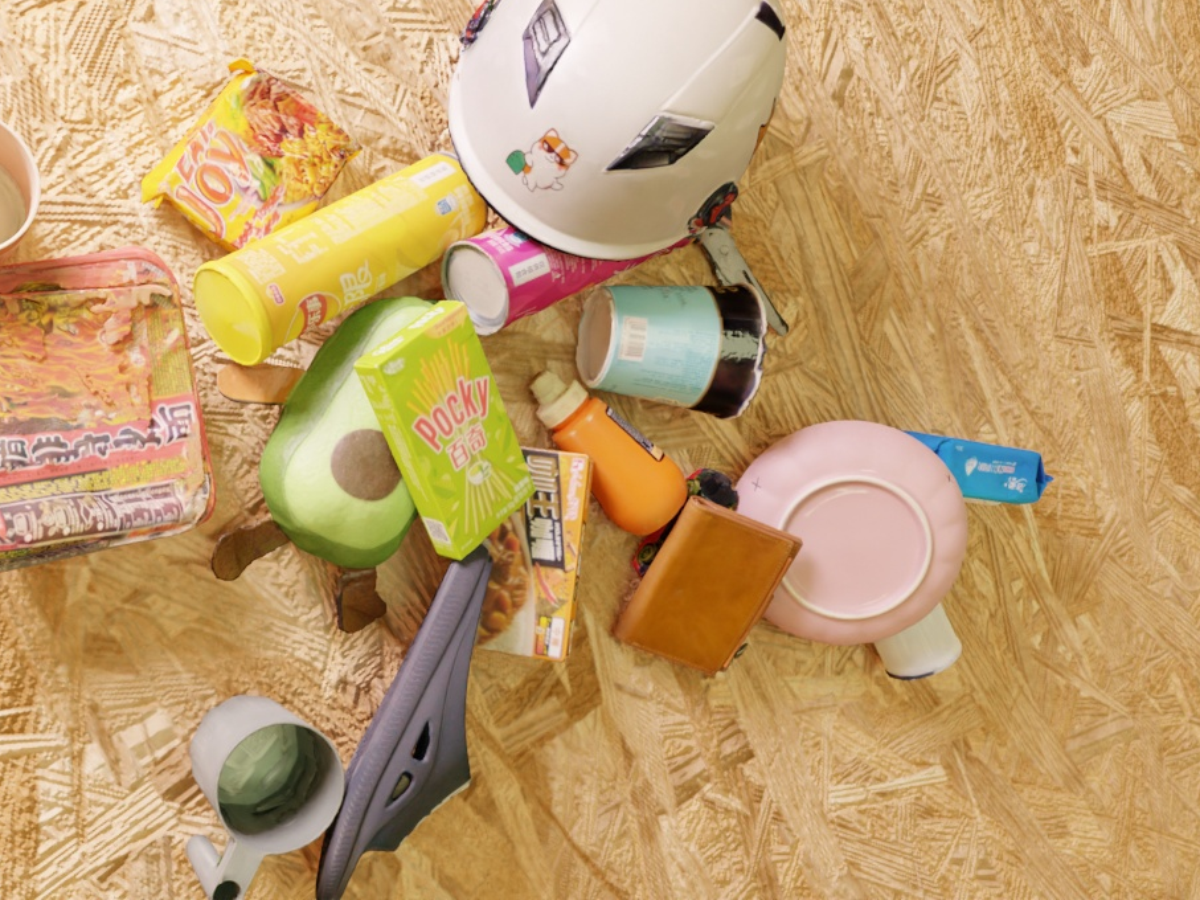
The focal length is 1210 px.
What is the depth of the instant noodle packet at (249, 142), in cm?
84.0
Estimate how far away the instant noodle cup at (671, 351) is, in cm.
93.8
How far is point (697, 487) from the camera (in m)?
0.960
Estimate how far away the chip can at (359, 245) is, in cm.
82.6
